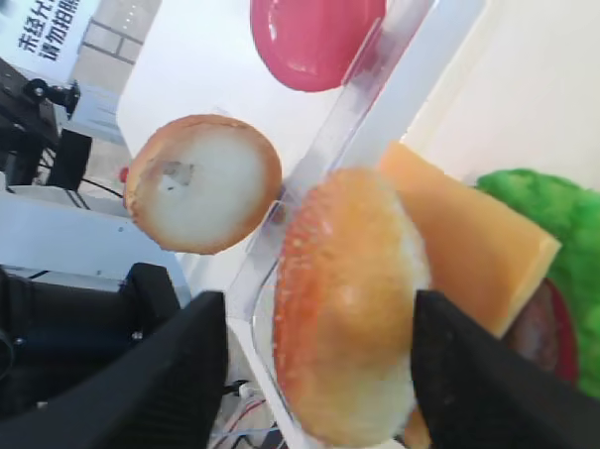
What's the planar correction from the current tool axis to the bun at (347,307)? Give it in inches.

Right by 0.3 inches, then up by 0.1 inches

